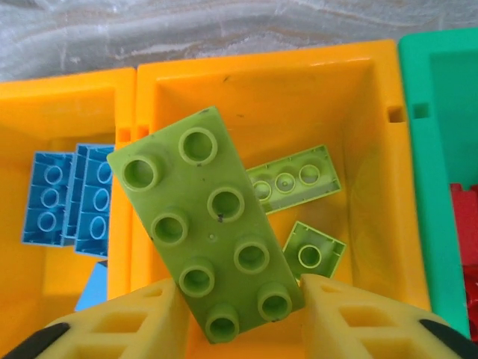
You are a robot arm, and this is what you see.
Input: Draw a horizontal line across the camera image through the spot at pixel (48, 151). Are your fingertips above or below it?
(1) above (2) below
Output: 2
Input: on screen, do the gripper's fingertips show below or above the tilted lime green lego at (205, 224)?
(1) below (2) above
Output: 1
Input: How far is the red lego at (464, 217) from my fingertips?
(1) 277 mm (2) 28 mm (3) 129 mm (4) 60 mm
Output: 3
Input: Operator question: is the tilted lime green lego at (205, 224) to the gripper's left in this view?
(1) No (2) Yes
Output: 2
